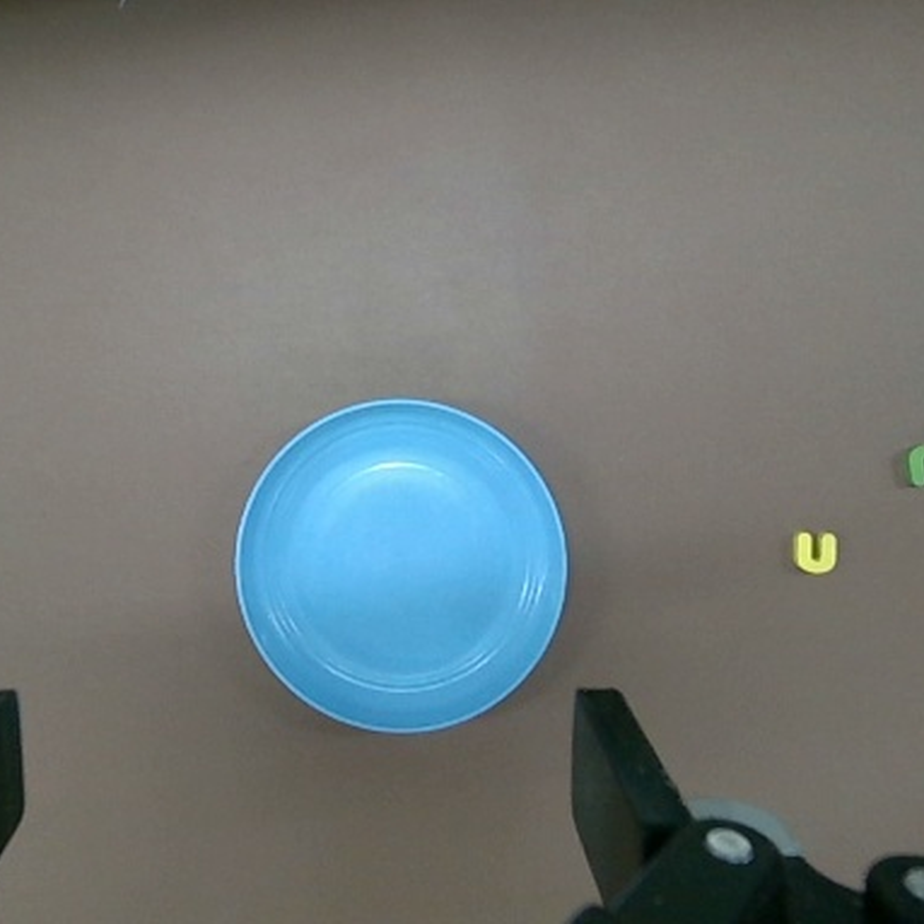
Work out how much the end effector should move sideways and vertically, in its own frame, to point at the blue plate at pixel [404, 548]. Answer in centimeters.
right: 3.7; down: 9.2
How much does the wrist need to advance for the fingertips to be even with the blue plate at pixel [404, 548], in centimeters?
40.5
